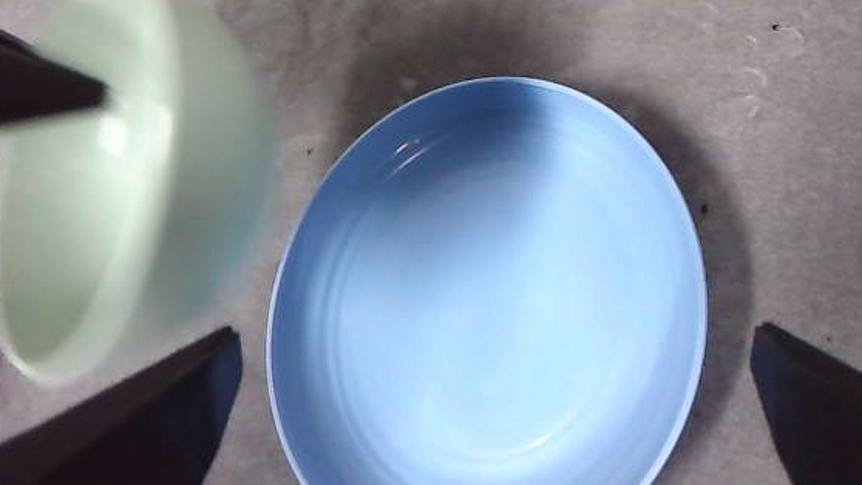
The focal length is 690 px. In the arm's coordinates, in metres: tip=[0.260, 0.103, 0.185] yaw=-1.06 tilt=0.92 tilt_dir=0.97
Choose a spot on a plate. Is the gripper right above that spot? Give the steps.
Plate: at (484, 430)
Spot straight below the gripper: (722, 426)
Offset right in the picture: about -0.095 m
Offset up in the picture: about 0.000 m
Picture right, in the arm's axes = (cos(yaw), sin(yaw)) = (cos(-1.06), sin(-1.06)) = (0.489, -0.872)
Picture up, in the arm's axes = (-sin(yaw), cos(yaw)) = (0.872, 0.489)
Move = offset right * picture right + offset up * picture up = -0.095 * (0.489, -0.872) + 0.000 * (0.872, 0.489) = (-0.046, 0.083) m
Goal = tip + move = (0.260, 0.103) + (-0.046, 0.083) = (0.214, 0.186) m
Length of the move = sqrt((-0.046)^2 + 0.083^2) = 0.095 m
Lined up (within 0.02 m)? 0.095 >= 0.02, so no
